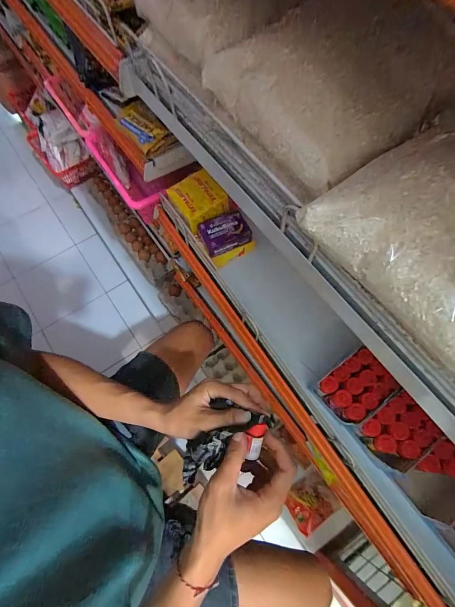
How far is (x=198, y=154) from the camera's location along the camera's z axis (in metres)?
0.350

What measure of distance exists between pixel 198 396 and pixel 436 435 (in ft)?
1.104

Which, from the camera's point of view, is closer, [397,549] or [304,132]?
[304,132]

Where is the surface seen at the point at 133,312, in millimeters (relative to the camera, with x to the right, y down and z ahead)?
(-404, 49, 1167)

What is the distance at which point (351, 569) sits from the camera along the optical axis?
28.15 inches

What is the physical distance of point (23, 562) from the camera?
0.539ft

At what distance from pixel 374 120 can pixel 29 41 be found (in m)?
1.201

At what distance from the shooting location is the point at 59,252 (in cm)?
132.5

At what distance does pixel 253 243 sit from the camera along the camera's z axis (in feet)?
1.825

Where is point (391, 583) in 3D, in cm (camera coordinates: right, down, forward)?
(37.1, 64.2, 60.1)

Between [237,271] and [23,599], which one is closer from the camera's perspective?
[23,599]

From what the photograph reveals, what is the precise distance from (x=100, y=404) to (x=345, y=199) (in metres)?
0.377

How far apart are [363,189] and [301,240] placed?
0.084 m

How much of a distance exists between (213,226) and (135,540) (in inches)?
19.28

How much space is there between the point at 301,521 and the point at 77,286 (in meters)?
1.214

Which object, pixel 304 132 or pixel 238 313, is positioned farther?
pixel 238 313

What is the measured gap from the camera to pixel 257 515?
0.261 meters

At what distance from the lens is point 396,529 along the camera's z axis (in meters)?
0.383

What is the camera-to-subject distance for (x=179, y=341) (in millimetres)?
651

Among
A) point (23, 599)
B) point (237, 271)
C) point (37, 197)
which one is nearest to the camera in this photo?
point (23, 599)

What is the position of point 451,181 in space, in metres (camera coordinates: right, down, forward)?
(0.134, -0.071, 0.190)

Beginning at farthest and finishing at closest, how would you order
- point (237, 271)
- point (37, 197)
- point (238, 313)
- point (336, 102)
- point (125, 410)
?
point (37, 197) > point (237, 271) > point (238, 313) > point (125, 410) > point (336, 102)

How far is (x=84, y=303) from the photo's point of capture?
1.152 meters
